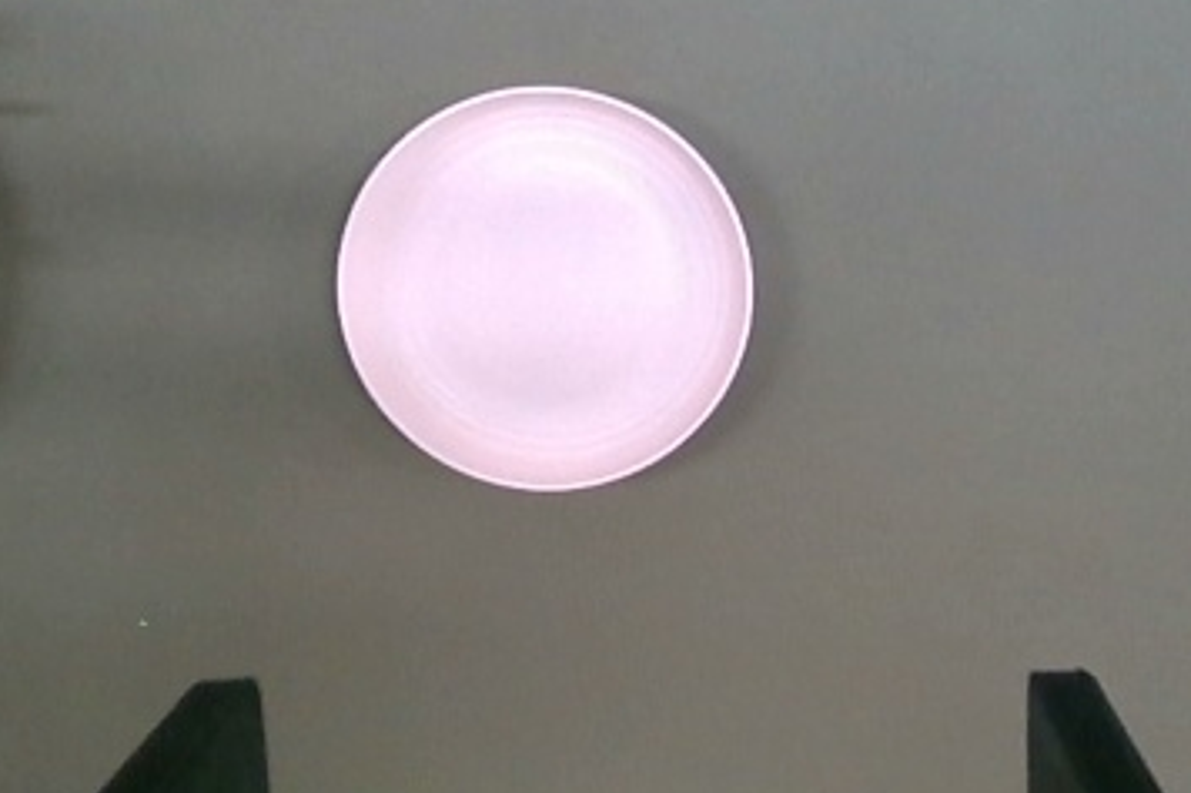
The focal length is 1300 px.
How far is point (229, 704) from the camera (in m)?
0.145
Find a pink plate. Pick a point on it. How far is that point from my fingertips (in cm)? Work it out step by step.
Where the fingertips would meet: at (648, 701), depth ≈ 16.4 cm
Pink plate: at (543, 249), depth ≈ 63.3 cm
Ahead = object depth − fingertip depth = 63.3 − 16.4 = 46.9 cm
Right of the fingertips ≈ -8.2 cm
Down from the fingertips ≈ -5.0 cm
Straight-line distance = √(ahead² + right² + down²) = √(46.9² + (-8.2)² + (-5.0)²) = 47.9 cm
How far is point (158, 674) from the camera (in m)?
0.670
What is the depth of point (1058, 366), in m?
0.660
